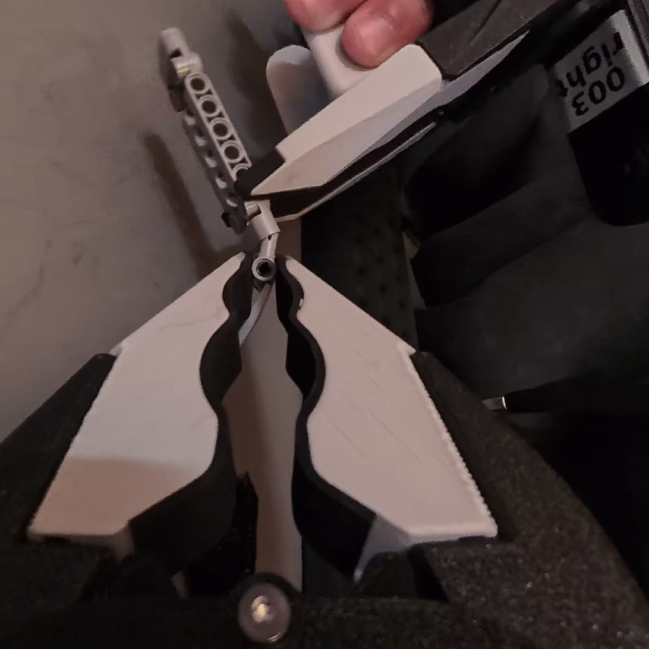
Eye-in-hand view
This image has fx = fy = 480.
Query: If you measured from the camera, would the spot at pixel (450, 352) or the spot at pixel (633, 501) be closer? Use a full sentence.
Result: Checking the spot at pixel (450, 352) against the spot at pixel (633, 501), the one with less depth is the spot at pixel (633, 501).
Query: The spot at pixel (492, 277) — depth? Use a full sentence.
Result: The spot at pixel (492, 277) lies at roughly 355mm from the camera.
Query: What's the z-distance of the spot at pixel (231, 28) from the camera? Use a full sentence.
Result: The distance between the camera and the spot at pixel (231, 28) comes out to 269mm.
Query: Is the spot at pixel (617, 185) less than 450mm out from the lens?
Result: Yes
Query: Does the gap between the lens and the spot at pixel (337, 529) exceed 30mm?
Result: Yes
